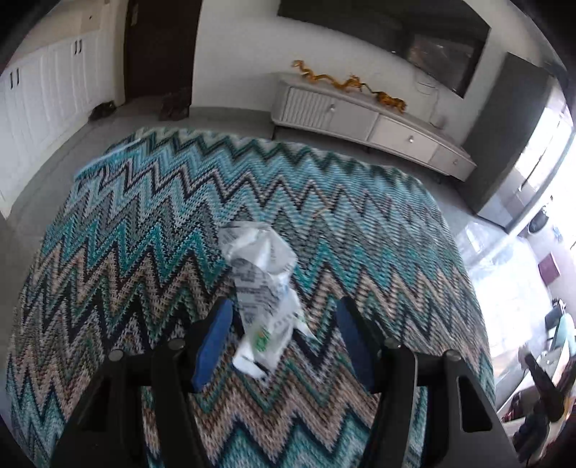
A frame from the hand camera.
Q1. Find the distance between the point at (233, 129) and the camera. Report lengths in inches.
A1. About 49.4in.

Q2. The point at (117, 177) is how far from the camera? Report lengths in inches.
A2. About 8.7in.

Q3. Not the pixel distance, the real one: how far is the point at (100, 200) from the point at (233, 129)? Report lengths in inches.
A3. About 49.6in.

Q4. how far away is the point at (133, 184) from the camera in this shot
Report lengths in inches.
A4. About 8.7in.

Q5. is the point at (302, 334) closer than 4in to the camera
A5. No.

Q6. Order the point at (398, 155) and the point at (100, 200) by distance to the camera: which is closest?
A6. The point at (100, 200).

